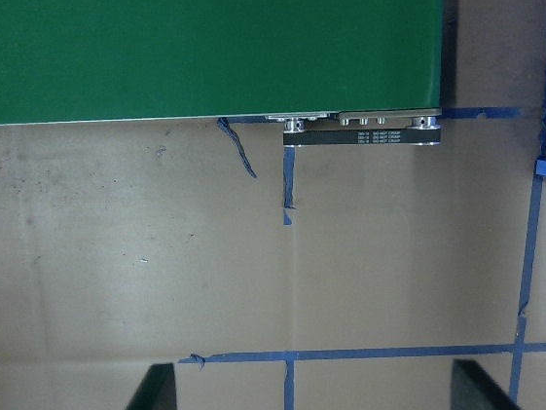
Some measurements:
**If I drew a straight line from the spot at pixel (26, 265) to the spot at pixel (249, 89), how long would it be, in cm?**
28.1 cm.

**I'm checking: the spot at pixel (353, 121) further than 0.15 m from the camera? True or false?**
True.

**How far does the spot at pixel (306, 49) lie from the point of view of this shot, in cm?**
34.1 cm.

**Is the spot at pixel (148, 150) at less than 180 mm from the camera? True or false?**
False.

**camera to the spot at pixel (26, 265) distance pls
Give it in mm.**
440 mm.

